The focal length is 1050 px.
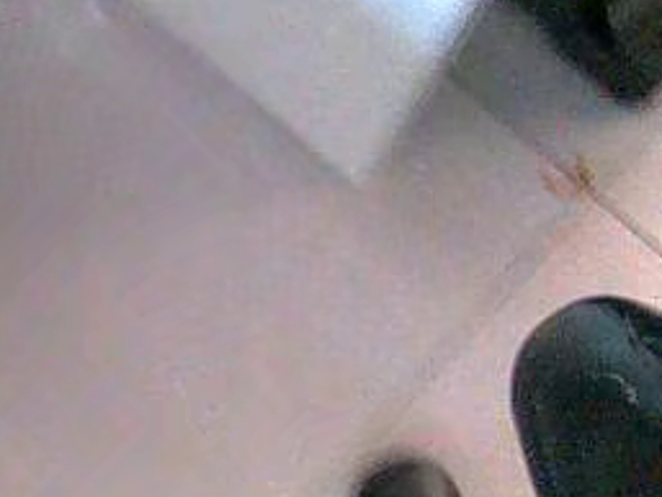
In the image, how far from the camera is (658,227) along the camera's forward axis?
649mm

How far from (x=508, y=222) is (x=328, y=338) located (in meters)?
0.125

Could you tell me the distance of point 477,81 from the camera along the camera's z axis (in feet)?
2.055

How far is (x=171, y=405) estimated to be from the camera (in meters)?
0.624

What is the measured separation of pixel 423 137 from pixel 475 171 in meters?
0.036

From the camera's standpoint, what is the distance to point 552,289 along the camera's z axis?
0.646m

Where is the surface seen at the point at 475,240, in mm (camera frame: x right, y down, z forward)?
(82, -4, 641)

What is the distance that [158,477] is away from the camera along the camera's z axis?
62.0cm

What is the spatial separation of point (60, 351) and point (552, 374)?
55.3 cm

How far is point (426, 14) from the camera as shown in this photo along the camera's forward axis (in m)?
0.325

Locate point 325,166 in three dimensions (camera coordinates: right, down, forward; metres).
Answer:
(-0.005, -0.048, 0.635)

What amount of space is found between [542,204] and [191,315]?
8.43 inches

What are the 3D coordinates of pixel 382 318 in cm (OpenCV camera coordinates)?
(2.9, 4.2, 63.7)

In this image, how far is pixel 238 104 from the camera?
630 millimetres

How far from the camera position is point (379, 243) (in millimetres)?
637

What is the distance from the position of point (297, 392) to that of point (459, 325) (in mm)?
103

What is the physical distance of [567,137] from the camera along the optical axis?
2.095 feet

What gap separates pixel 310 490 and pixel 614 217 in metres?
0.238
